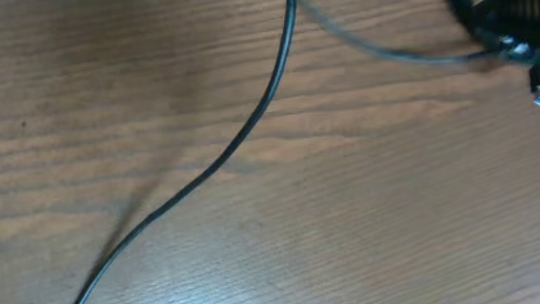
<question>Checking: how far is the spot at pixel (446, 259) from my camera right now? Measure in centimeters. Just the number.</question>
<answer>32.9</answer>
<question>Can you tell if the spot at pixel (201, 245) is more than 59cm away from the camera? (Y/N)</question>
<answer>N</answer>
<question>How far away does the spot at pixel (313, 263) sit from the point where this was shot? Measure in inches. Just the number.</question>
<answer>11.6</answer>
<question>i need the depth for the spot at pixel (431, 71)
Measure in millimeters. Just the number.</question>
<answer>346</answer>
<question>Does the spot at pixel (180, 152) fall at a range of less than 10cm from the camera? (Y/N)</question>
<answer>N</answer>
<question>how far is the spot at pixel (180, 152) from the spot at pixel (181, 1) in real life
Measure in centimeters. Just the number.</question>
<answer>10.4</answer>
